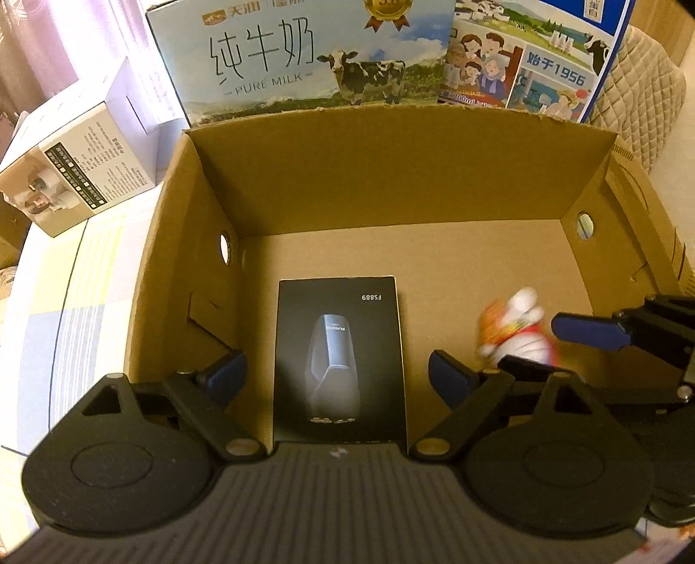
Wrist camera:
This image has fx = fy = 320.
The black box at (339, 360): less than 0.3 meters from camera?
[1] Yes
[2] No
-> 1
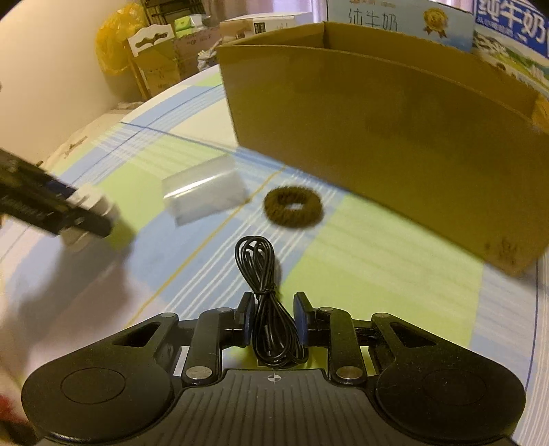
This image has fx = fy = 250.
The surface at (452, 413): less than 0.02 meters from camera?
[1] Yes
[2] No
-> 2
